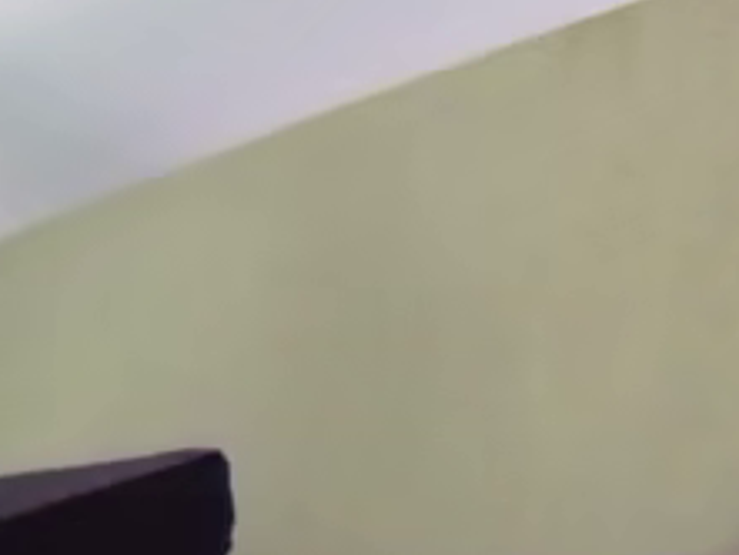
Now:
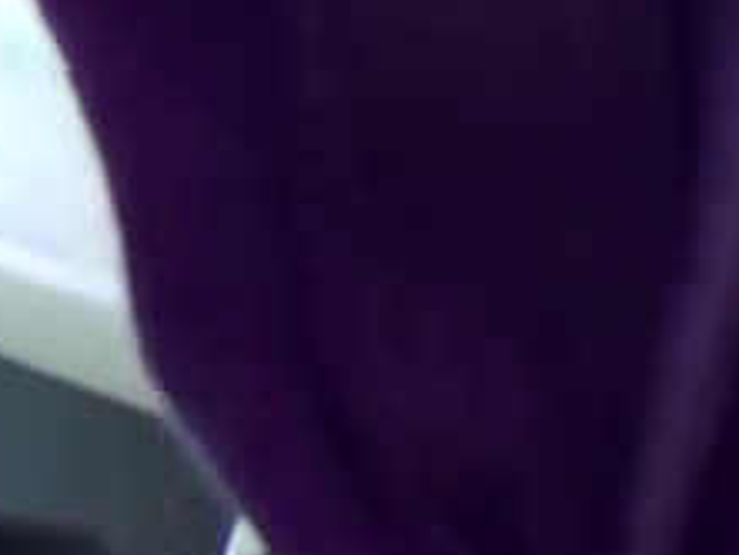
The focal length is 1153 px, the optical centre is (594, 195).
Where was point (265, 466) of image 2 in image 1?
moved
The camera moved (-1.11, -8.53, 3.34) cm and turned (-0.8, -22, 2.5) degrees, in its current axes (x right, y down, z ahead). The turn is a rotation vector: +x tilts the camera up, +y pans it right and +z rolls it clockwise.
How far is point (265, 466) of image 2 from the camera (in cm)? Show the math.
Match in image 1: it moved, so can't triangulate
Estimated depth ≈ 5.8 cm
